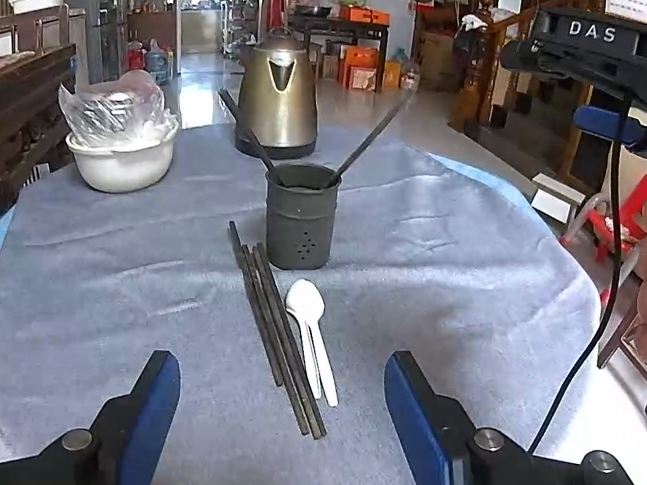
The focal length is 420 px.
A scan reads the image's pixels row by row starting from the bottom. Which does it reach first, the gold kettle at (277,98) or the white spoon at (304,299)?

The white spoon.

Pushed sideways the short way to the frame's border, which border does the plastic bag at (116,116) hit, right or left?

Left.

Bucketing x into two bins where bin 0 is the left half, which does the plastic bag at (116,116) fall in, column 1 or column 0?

Column 0.

